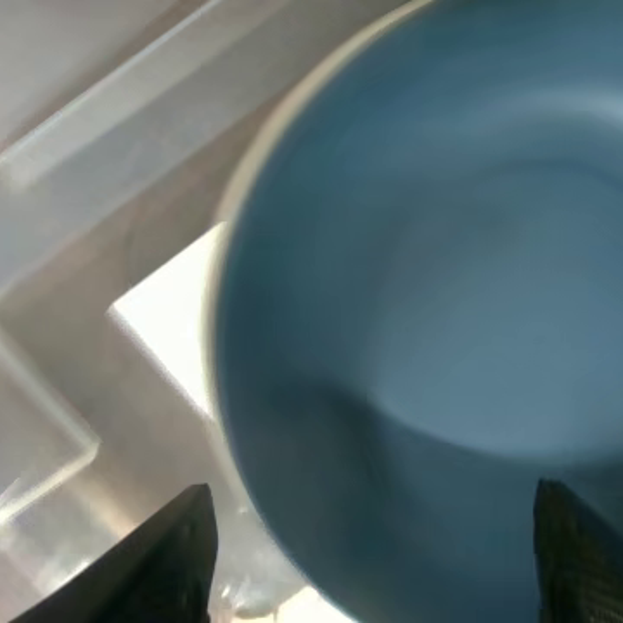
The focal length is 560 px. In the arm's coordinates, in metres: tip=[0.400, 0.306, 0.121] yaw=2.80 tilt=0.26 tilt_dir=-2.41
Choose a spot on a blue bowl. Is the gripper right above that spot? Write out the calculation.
Blue bowl: at (571, 265)
Where the gripper would land: (327, 358)
Gap right in the picture ~ 0.087 m
Gap up in the picture ~ 0.029 m
Picture right, in the arm's axes = (cos(yaw), sin(yaw)) = (cos(2.80), sin(2.80)) = (-0.942, 0.335)
Picture up, in the arm's axes = (-sin(yaw), cos(yaw)) = (-0.335, -0.942)
Move = gap right * picture right + gap up * picture up = 0.087 * (-0.942, 0.335) + 0.029 * (-0.335, -0.942) = (-0.092, 0.002) m
Goal = tip + move = (0.400, 0.306) + (-0.092, 0.002) = (0.308, 0.308) m
Length of the move = sqrt((-0.092)**2 + 0.002**2) = 0.092 m
Lined up (within 0.02 m)? 0.092 >= 0.02, so no
